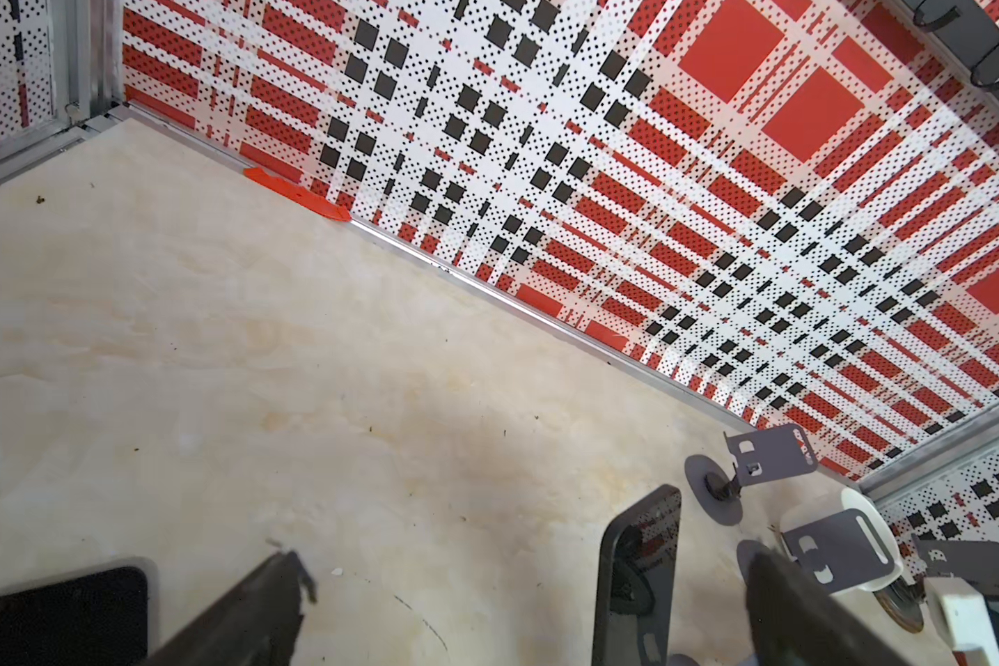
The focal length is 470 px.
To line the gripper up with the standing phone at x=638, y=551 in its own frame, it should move 2 inches right and 5 inches down.
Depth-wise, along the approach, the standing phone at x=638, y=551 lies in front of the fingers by 4 inches.
